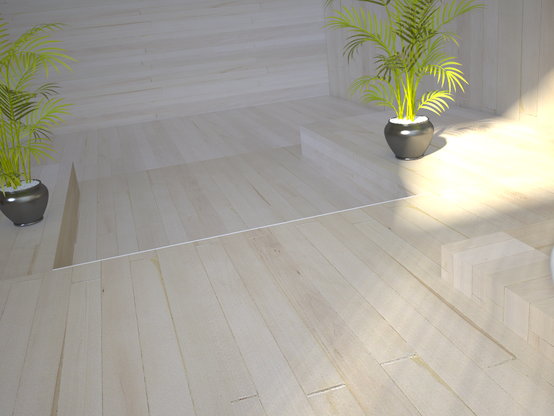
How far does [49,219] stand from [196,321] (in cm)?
153

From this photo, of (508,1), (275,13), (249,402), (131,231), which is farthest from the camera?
(275,13)

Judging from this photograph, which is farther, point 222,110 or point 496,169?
point 222,110

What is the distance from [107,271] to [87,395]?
0.83 metres

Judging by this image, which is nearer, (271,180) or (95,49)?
(271,180)

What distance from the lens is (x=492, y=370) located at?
60.6 inches

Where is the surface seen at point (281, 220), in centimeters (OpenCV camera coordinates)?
(3, 8, 346)

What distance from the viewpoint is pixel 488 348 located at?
5.34ft

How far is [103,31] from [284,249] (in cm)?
526

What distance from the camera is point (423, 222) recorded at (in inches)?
99.7

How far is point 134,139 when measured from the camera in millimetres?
6186

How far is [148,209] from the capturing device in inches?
154

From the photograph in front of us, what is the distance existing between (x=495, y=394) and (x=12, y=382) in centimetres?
136

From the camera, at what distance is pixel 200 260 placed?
2389 mm

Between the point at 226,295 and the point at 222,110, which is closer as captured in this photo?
the point at 226,295

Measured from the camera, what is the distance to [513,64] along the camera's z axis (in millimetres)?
4107

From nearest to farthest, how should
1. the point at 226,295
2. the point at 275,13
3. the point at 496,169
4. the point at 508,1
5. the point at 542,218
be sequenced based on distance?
the point at 226,295
the point at 542,218
the point at 496,169
the point at 508,1
the point at 275,13

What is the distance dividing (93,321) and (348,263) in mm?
962

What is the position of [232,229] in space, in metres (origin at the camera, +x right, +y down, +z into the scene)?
(-0.26, 0.13, 3.41)

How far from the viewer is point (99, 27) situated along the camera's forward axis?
666 centimetres

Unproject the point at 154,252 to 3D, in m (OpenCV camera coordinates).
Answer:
(-0.54, 0.19, 2.52)

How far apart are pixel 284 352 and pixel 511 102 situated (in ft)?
10.7

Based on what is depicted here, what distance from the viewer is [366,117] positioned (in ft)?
15.6
